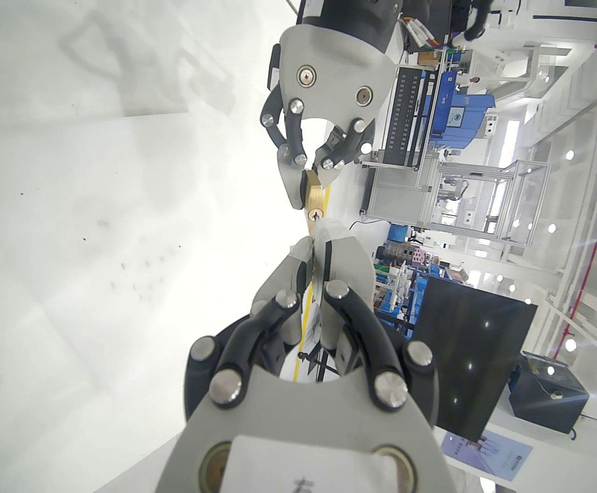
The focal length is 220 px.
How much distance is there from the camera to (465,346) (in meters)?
1.79

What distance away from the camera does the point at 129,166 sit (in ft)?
0.70

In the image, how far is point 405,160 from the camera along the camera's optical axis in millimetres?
2481

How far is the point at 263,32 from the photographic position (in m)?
0.31

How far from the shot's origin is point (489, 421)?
2181 mm

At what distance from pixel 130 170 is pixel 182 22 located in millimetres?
169

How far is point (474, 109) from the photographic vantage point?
16.540 ft

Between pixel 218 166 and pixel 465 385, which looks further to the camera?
pixel 465 385

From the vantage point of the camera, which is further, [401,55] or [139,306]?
[401,55]

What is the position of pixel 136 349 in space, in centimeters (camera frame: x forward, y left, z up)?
(25.5, 19.6, -14.2)

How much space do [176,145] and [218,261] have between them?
0.550 ft

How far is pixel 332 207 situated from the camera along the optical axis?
239.4 cm

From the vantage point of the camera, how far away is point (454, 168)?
2635mm

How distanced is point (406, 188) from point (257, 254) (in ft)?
10.01

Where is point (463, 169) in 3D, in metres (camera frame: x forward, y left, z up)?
(2.584, -1.987, 0.759)

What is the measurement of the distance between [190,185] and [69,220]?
124 millimetres

